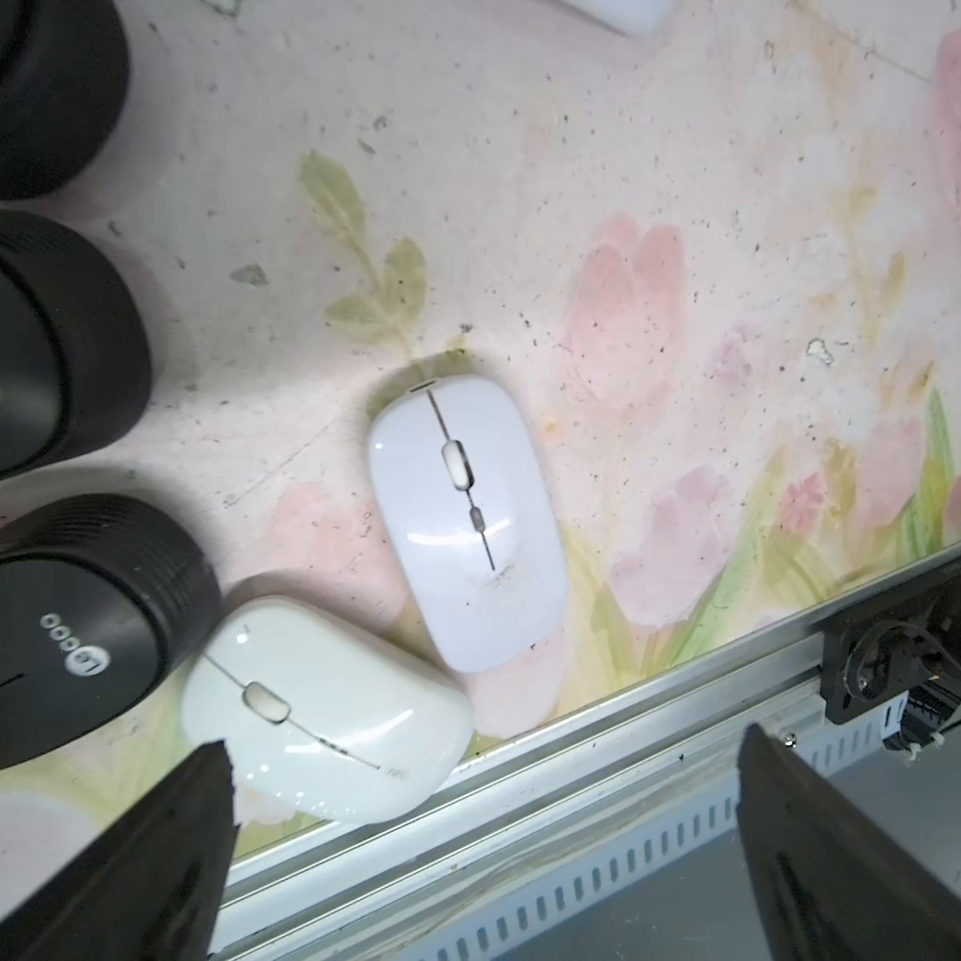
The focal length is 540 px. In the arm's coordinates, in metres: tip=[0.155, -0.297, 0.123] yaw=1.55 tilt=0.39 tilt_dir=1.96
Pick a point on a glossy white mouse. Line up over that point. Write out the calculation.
Glossy white mouse: at (460, 485)
Where the gripper would land: (389, 542)
Error right in the picture ~ 0.024 m
Error up in the picture ~ 0.016 m
Picture right, in the arm's axes = (cos(yaw), sin(yaw)) = (cos(1.55), sin(1.55)) = (0.021, 1.000)
Picture up, in the arm's axes = (-sin(yaw), cos(yaw)) = (-1.000, 0.021)
Move = error right * picture right + error up * picture up = 0.024 * (0.021, 1.000) + 0.016 * (-1.000, 0.021) = (-0.015, 0.024) m
Target = tip + move = (0.155, -0.297) + (-0.015, 0.024) = (0.140, -0.273) m
Length of the move = sqrt((-0.015)**2 + 0.024**2) = 0.028 m
Lined up already (within 0.02 m)? 0.028 >= 0.02, so no
